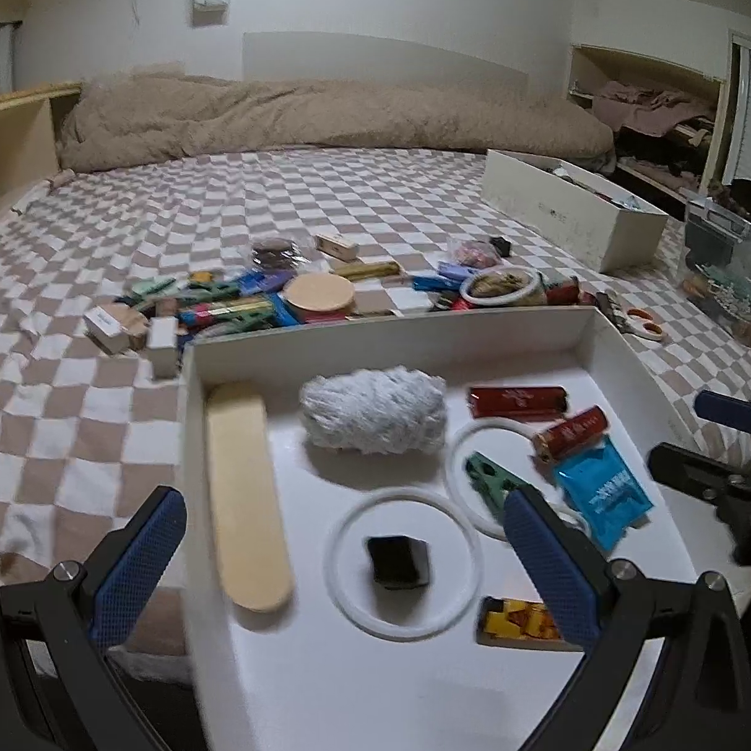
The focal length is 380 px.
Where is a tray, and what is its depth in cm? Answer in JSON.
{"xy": [295, 681], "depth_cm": 13.5}
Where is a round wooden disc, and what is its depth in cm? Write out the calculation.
Position in the image: (312, 292)
Edge pixels: (284, 293), (354, 293)
Size in the image = 354 - 284 = 70 px
True size: about 6.6 cm
Depth = focal length * true size / size in the image = 380 * 6.6 / 70 = 35.8 cm
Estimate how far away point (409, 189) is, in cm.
67.6
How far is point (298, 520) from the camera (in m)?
0.191
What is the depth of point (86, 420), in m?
0.221
